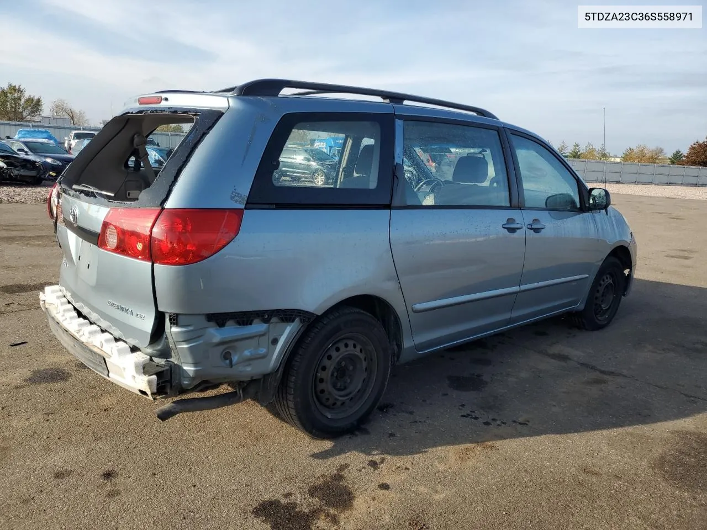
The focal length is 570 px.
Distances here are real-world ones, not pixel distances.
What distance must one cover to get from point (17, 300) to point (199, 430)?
10.7 ft

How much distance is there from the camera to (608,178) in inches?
1779

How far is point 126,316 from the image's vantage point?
278 centimetres

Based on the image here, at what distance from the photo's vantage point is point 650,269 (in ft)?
28.1

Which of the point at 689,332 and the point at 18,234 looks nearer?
the point at 689,332

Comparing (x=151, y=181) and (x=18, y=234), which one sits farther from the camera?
(x=18, y=234)

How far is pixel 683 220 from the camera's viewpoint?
16266 mm

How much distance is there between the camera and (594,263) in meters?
5.09

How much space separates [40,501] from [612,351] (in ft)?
14.3

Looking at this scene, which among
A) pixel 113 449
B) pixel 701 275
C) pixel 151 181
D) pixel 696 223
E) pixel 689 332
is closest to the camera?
pixel 113 449

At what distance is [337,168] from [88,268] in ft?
4.80

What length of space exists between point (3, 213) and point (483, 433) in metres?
11.7

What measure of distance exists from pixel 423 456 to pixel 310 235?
1.36 m

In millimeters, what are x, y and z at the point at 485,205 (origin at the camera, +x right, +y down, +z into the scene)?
(923, -418, 3953)

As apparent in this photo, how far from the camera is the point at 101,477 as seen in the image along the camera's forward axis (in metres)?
2.79

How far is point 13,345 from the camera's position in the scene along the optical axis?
171 inches

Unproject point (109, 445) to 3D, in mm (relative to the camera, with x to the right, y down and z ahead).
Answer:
(-1325, 980, 3080)

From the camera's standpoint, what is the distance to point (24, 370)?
12.9ft

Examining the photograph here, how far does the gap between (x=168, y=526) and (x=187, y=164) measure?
1.62m

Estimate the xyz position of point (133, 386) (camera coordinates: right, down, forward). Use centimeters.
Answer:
(-103, 57, 266)

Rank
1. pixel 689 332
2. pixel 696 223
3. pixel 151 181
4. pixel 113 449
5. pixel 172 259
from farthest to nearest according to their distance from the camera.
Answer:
pixel 696 223
pixel 689 332
pixel 151 181
pixel 113 449
pixel 172 259

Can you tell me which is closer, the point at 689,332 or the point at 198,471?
the point at 198,471

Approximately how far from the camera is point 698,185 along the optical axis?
5066 cm
